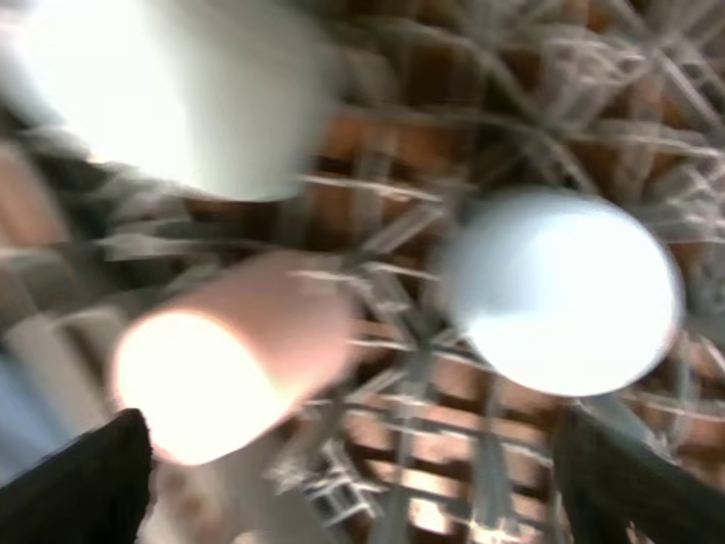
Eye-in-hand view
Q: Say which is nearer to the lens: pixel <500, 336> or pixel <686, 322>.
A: That would be pixel <500, 336>.
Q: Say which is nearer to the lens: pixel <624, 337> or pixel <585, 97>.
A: That would be pixel <624, 337>.
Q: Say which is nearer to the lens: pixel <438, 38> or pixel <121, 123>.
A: That would be pixel <121, 123>.
